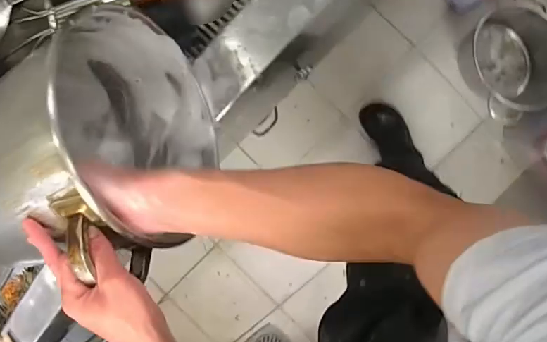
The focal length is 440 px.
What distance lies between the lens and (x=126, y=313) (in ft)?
1.076

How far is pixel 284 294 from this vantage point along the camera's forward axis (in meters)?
1.449

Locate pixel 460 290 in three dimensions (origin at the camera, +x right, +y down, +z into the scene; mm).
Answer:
(110, 66, 231)

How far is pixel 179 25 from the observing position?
59.1 centimetres

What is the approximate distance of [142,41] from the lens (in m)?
0.494

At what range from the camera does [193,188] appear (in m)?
0.357

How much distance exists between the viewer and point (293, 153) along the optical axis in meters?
1.285

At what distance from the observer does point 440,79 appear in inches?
48.16

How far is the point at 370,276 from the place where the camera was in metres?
0.550

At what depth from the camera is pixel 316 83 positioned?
1.236 meters
